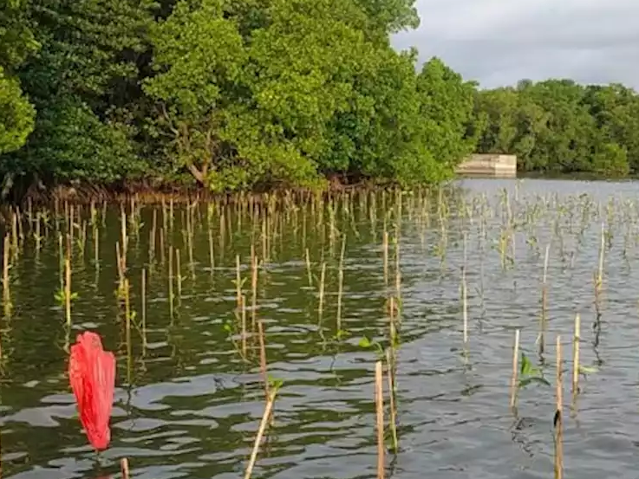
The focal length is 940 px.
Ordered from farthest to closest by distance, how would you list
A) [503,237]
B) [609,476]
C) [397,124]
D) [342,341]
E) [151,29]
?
[397,124]
[151,29]
[503,237]
[342,341]
[609,476]

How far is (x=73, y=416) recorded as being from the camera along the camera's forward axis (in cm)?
987

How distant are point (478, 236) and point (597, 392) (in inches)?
727

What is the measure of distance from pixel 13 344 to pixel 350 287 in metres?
7.54

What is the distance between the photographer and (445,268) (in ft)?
71.4

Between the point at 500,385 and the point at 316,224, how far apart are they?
2225 cm

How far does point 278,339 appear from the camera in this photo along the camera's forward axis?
1368 centimetres

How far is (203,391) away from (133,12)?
27.1 m

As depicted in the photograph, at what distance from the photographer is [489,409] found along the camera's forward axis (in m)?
10.1

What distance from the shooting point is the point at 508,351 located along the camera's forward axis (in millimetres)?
13000

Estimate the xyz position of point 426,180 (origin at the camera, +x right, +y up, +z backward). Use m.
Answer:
(6.21, 3.43, -54.38)

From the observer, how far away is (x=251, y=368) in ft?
39.2

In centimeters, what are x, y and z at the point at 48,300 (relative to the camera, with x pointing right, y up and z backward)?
(-468, -107, -1667)

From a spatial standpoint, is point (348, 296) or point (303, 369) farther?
point (348, 296)

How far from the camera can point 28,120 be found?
26.3 metres

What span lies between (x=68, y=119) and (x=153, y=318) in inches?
788

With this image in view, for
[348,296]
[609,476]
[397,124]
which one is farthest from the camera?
[397,124]

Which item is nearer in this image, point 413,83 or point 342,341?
point 342,341

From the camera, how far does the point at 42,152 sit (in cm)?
3275

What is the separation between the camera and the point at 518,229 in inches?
1218

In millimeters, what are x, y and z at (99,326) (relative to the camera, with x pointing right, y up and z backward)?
(-3304, -1318, -14407)

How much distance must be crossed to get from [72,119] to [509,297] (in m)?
20.8

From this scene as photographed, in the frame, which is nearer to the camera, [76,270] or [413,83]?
[76,270]
